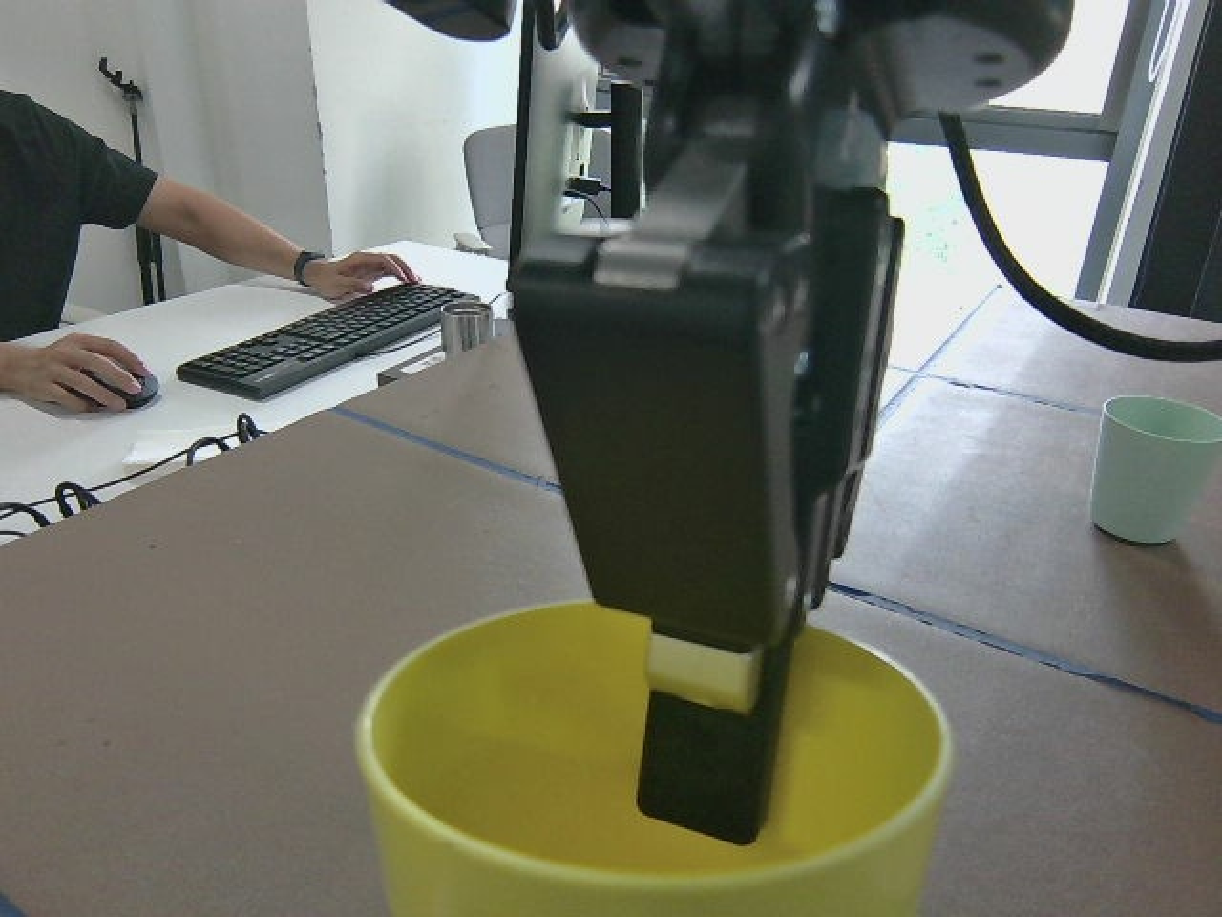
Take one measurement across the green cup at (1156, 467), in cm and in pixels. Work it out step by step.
Real size ≈ 10.2 cm
Edge pixels: (1146, 544), (1166, 400)
Size in the image = sqrt((1166 - 1146)^2 + (544 - 400)^2) = 145 px
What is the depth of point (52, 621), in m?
0.496
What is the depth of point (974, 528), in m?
0.615
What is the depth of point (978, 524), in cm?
62.0
